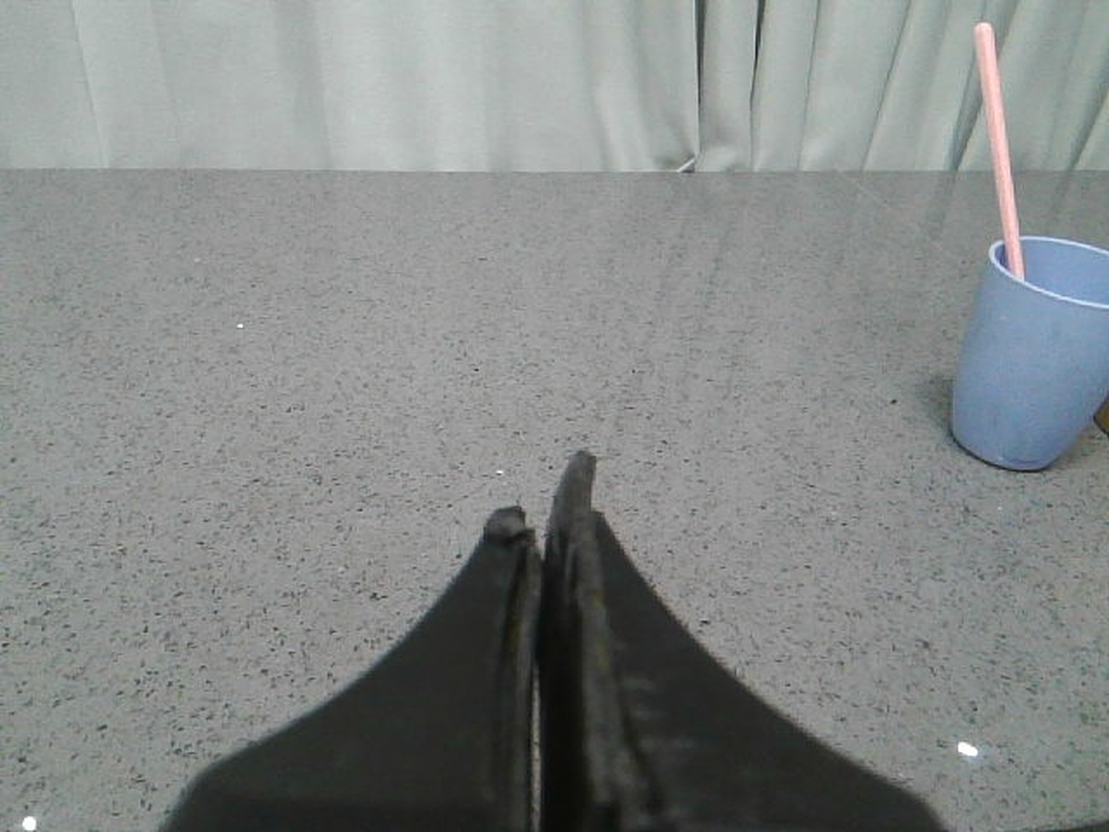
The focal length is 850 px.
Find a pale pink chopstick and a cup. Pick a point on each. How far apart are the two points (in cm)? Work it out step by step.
Pale pink chopstick: at (983, 33), depth ≈ 41.3 cm
Cup: at (1033, 364), depth ≈ 41.1 cm
Offset across the image ≈ 16.1 cm
Depth offset = 41.3 - 41.1 = 0.2 cm
Straight-line distance = √(offset across the image² + depth offset²) = √(16.1² + 0.2²) = 16.1 cm
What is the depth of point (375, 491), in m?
0.410
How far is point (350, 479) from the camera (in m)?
0.416
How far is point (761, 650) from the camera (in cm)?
34.3
